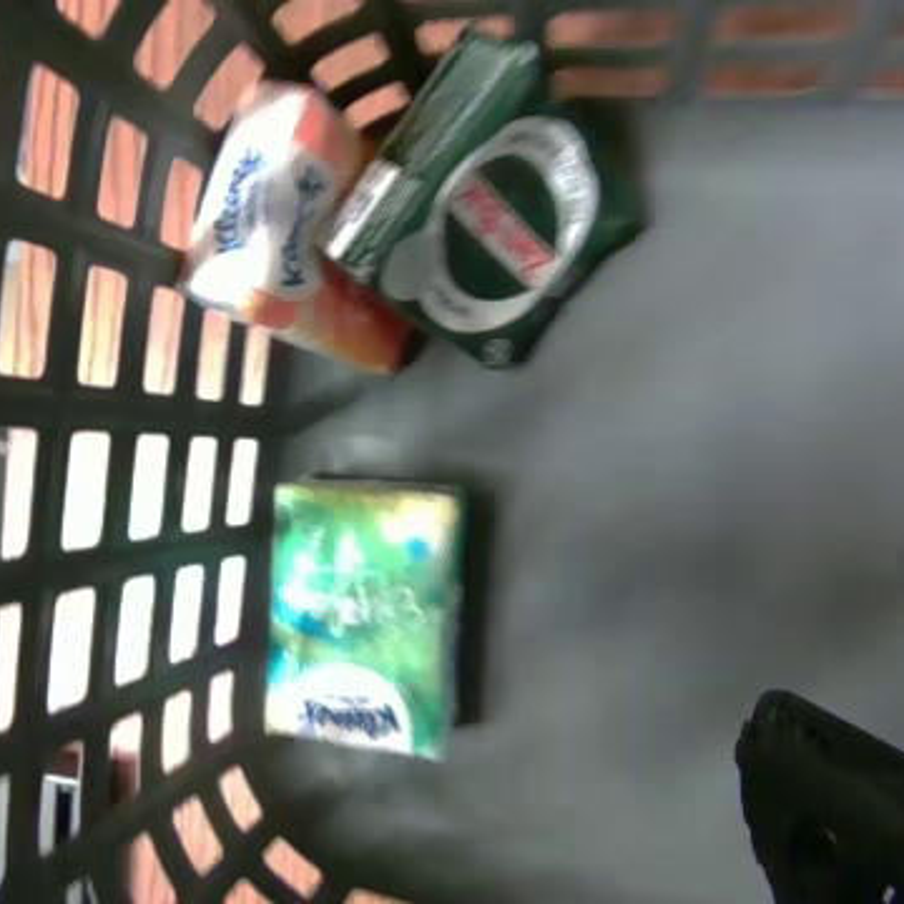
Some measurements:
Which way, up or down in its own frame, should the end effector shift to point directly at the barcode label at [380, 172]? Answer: up
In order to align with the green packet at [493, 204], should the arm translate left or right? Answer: right
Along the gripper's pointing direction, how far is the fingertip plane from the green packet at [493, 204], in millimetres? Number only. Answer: 133
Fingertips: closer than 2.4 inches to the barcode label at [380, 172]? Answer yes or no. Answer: No
